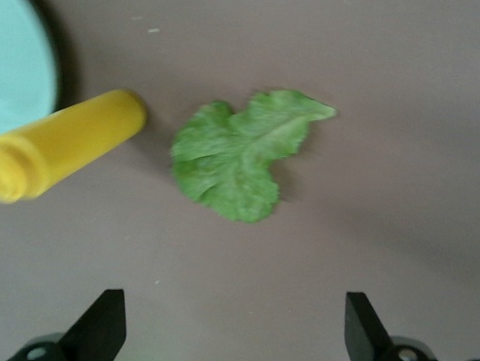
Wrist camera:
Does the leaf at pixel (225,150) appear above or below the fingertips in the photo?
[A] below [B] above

B

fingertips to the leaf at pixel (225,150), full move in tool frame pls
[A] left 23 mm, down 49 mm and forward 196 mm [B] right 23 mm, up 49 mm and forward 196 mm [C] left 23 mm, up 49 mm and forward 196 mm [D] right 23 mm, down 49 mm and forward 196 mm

C

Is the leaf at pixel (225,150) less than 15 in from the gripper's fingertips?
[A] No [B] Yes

B

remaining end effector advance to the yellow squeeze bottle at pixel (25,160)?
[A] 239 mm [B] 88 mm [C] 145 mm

B

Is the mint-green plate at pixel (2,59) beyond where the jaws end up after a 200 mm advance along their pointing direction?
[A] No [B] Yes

B

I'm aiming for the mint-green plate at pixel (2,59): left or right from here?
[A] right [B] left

B

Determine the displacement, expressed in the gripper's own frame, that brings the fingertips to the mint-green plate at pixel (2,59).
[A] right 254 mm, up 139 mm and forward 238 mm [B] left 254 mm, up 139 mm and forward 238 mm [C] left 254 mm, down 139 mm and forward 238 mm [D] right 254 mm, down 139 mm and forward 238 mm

B

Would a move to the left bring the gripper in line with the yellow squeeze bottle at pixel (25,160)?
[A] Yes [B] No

A

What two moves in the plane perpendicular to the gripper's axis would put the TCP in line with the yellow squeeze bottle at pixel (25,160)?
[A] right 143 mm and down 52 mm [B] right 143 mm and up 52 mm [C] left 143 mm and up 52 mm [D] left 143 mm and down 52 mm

C

